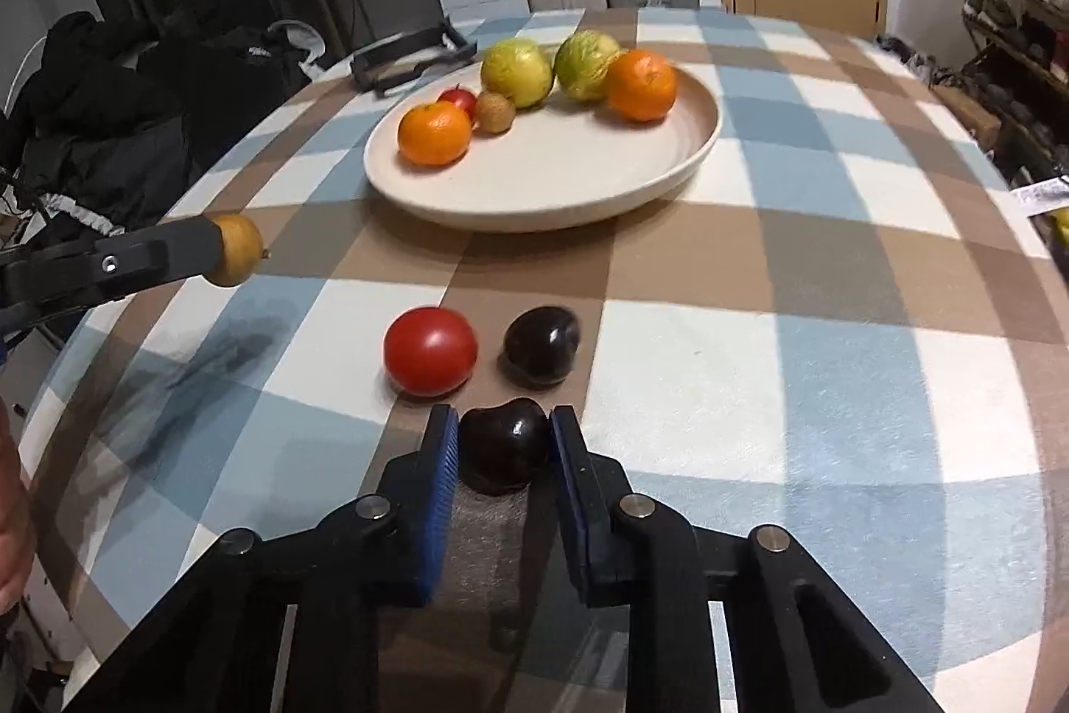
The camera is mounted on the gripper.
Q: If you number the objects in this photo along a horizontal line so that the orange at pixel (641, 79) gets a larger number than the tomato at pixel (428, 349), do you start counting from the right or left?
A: left
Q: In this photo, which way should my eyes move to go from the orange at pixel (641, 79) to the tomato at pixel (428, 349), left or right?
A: left
